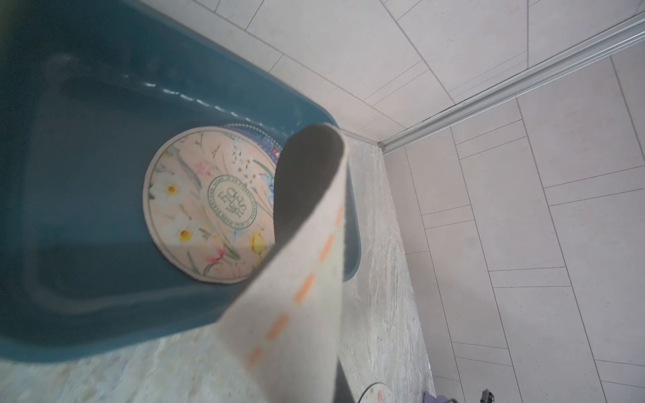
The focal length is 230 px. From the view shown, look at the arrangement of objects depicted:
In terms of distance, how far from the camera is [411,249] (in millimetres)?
674

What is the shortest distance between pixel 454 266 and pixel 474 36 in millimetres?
490

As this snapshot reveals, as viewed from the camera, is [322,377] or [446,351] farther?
[446,351]

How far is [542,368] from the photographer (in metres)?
0.497

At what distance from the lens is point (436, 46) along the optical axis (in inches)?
14.35

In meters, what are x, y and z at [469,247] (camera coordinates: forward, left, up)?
(0.584, -0.399, -0.097)

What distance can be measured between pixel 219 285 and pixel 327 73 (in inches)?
13.11

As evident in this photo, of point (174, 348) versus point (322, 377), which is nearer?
point (322, 377)

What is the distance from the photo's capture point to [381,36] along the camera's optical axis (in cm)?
32.3

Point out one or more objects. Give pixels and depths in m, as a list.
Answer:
- floral coaster (204,205): 0.240 m

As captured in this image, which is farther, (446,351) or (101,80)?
(446,351)

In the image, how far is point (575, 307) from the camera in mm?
464

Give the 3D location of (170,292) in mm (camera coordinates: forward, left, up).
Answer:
(214, 138, -76)

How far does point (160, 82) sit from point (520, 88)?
67.7cm

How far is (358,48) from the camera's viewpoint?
13.20 inches

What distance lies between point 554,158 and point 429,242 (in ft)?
1.028

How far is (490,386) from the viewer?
21.97 inches

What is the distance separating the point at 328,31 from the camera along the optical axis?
298 mm
